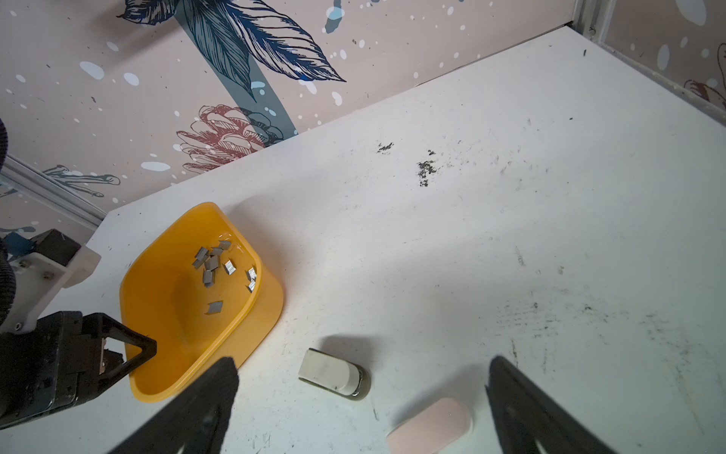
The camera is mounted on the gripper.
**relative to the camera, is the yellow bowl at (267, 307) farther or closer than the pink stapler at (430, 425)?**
farther

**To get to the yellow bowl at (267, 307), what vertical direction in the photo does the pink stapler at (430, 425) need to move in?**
up

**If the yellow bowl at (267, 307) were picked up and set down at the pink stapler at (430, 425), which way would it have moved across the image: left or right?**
right

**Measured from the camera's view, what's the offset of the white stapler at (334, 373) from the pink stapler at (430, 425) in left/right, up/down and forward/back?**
left: 71 mm, up: 12 mm and forward: 38 mm

